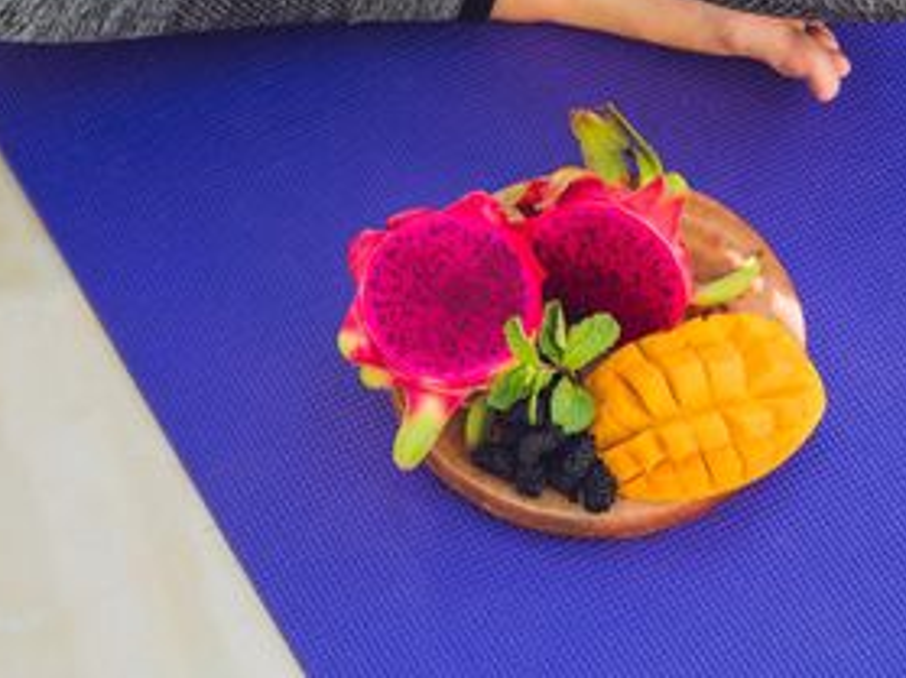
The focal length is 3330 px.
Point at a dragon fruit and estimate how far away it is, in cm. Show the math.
Position in the image: (440, 309)
Edges: (394, 462), (478, 189)
Size in pixels = √((478 - 394)² + (462 - 189)²) = 286 px
True size ≈ 14.4 cm
Distance from the camera = focal length · true size / size in pixels = 3330 · 14.4 / 286 = 167.7 cm
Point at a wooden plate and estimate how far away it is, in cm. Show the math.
Position in the image: (628, 517)
Edges: (517, 523), (755, 228)
Size in pixels = √((755 - 517)² + (523 - 228)²) = 379 px
True size ≈ 20.1 cm
Distance from the camera = focal length · true size / size in pixels = 3330 · 20.1 / 379 = 176.6 cm
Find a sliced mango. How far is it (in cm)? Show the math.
Position in the image: (703, 407)
Edges: (595, 439), (816, 371)
Size in pixels = √((816 - 595)² + (439 - 371)²) = 231 px
True size ≈ 11.7 cm
Distance from the camera = focal length · true size / size in pixels = 3330 · 11.7 / 231 = 168.7 cm
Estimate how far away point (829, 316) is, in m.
1.82
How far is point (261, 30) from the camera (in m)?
1.97
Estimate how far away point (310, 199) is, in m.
1.88
